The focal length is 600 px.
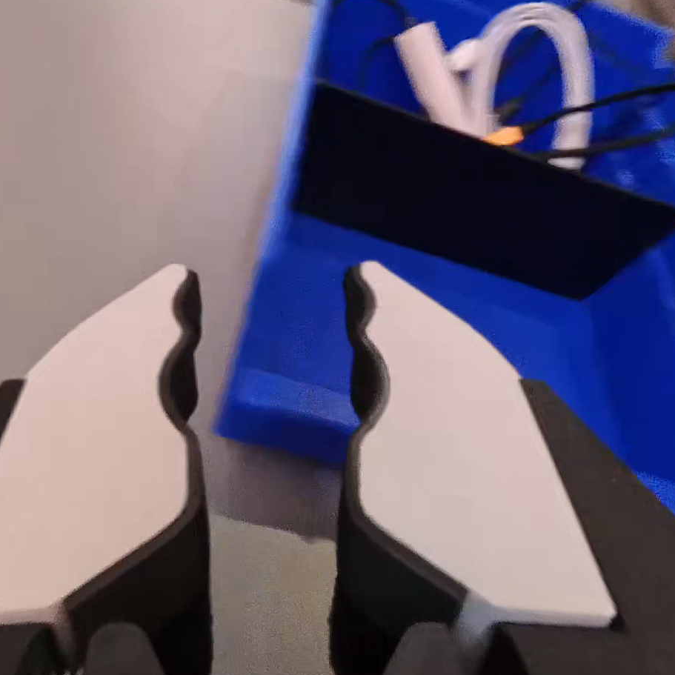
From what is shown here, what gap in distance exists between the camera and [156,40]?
0.363 meters

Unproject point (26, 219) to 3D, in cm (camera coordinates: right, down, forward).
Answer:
(-14.1, -5.3, 25.4)

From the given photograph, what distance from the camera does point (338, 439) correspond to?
0.204 meters

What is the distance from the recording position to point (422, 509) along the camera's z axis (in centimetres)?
7.5

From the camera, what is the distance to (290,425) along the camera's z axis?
0.647 ft

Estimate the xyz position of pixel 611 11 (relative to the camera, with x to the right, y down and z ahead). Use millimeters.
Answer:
(158, -193, 363)

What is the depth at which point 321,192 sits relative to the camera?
0.998 ft

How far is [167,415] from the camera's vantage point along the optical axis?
0.278ft

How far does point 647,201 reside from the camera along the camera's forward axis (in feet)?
0.972

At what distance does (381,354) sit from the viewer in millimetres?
99

